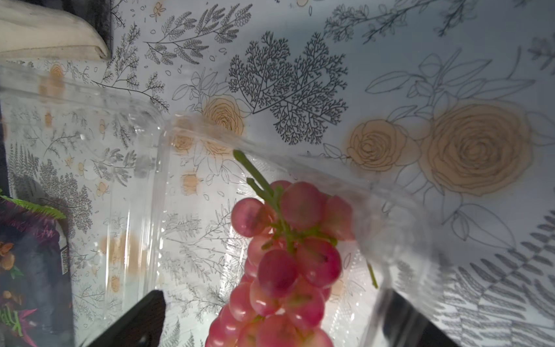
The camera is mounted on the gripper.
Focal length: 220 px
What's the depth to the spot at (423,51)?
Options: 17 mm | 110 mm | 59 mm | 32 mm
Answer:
110 mm
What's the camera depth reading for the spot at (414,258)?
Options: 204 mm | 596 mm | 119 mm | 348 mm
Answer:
119 mm
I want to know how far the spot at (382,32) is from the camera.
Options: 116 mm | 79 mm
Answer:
116 mm
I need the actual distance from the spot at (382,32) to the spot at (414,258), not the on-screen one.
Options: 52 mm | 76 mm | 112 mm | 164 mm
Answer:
112 mm
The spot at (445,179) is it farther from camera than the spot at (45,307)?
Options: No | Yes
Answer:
No
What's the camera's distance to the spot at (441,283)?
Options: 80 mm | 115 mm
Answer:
115 mm
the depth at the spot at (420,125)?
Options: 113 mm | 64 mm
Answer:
113 mm
